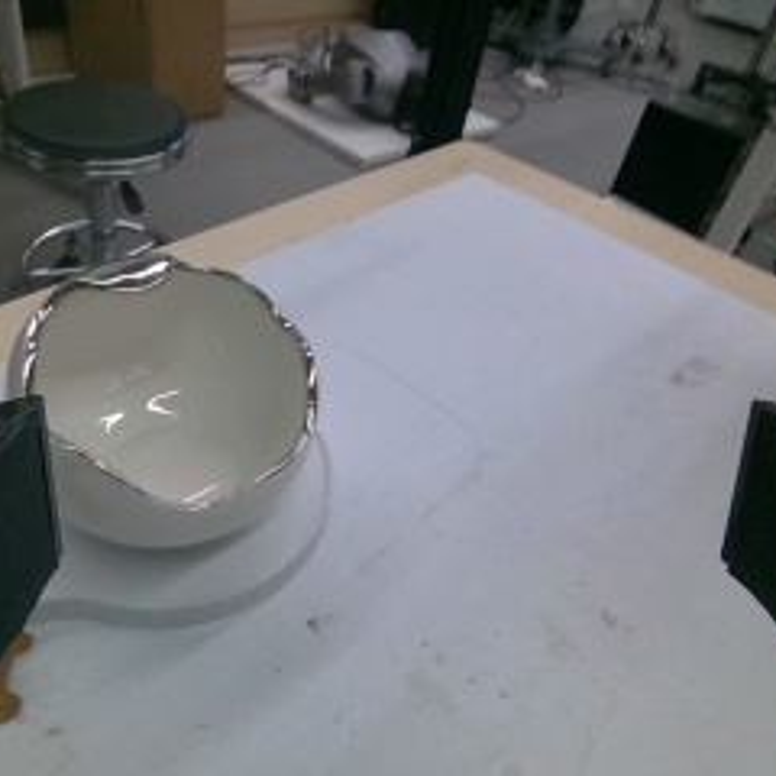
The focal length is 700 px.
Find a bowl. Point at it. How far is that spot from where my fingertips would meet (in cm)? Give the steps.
Where the fingertips would meet: pixel (380, 434), depth ~ 11.4 cm
Bowl: pixel (169, 402), depth ~ 35.6 cm
Ahead = object depth - fingertip depth = 35.6 - 11.4 = 24.2 cm
Right of the fingertips ~ -8.6 cm
Down from the fingertips ~ 0.0 cm
Total distance = sqrt(ahead**2 + right**2 + down**2) = sqrt(24.2**2 + (-8.6)**2 + 0.0**2) = 25.7 cm
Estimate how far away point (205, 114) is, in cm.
240.4
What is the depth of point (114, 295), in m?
0.312
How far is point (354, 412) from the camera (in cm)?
43.1
